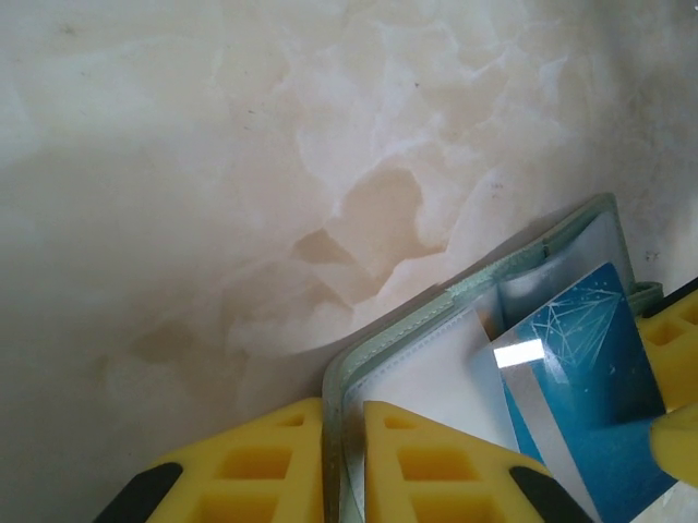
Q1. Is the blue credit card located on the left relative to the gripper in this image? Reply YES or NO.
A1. NO

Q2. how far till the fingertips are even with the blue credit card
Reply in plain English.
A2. Roughly 28 mm.

